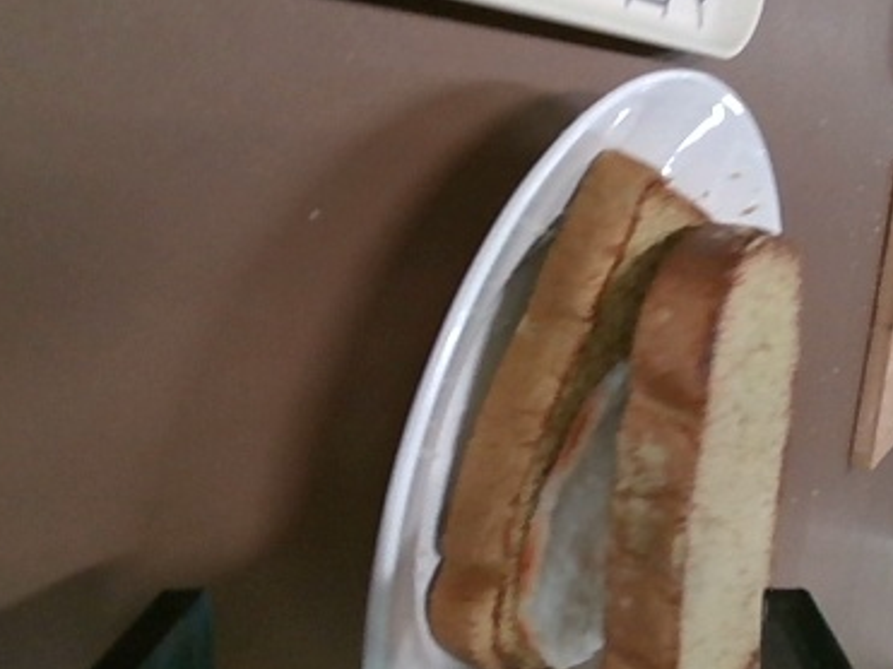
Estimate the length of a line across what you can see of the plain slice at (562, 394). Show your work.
True size ≈ 12.6 cm
Opposite edges: (470, 660), (643, 165)
Apparent size = √((643 − 470)² + (660 − 165)²) = 524 px
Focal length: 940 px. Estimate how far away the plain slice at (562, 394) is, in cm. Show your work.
Depth = focal length × true size / apparent size = 940 × 12.6 / 524 = 22.6 cm
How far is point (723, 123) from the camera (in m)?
0.269
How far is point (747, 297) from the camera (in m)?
0.221
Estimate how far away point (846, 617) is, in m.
0.796
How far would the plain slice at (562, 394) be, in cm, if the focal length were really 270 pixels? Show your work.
Depth = focal length × true size / apparent size = 270 × 12.6 / 524 = 6.5 cm
